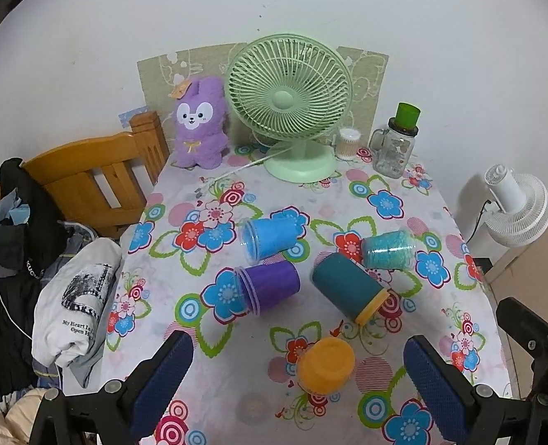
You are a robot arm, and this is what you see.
measured depth of the light teal cup at (388, 249) - 37.4 cm
the purple cup at (270, 282) depth value - 33.5 cm
distance from camera to the green fan at (290, 100) - 38.0 cm
lens-to-blue cup at (268, 238) distance - 39.2 cm
the wooden chair at (91, 179) z-depth - 69.0 cm
the surface at (500, 253)-the floral cloth at (381, 203) closer to camera - the floral cloth at (381, 203)
farther from lens, the green lid at (408, 116) or the orange cup at (326, 364) - the green lid
the surface at (354, 397) vs the purple plush toy at (199, 122) closest - the surface at (354, 397)
